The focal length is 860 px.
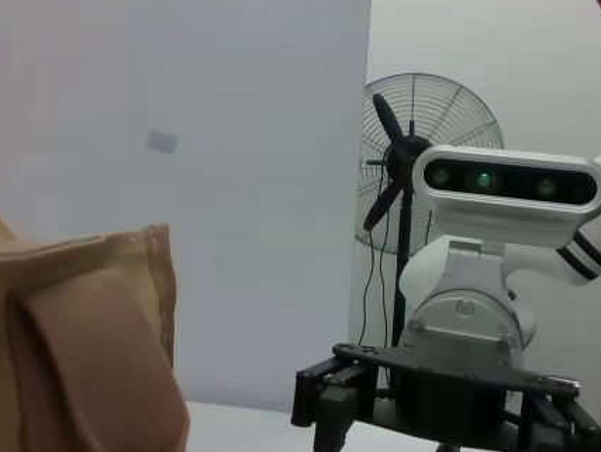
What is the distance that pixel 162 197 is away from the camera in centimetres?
89.4

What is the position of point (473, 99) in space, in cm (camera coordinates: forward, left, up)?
(242.0, -47.9, 35.2)

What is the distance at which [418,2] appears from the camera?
7.996 ft

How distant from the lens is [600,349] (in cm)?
252.3

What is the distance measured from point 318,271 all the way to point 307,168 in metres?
0.106

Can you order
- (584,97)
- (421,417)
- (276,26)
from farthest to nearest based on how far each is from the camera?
(584,97), (276,26), (421,417)

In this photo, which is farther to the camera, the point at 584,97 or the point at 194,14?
the point at 584,97

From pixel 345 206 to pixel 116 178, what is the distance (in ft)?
0.800

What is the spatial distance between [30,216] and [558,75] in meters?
1.855

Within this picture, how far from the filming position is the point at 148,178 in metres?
0.894

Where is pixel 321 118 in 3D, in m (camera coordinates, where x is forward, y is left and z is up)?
(0.868, -0.021, 0.108)

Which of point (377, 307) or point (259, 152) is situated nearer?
point (259, 152)

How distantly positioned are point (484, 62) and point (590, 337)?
33.09 inches

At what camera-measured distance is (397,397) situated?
395 mm

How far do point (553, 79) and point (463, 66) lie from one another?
244 millimetres

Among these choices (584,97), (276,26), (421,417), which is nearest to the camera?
(421,417)

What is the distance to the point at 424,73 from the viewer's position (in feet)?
7.926

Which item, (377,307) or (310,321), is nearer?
(310,321)

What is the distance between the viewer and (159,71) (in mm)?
881

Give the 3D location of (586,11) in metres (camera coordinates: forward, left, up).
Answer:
(2.402, -0.774, 0.583)

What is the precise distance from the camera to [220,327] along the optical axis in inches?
35.39

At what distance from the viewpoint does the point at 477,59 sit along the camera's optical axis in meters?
2.436

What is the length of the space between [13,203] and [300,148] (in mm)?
317
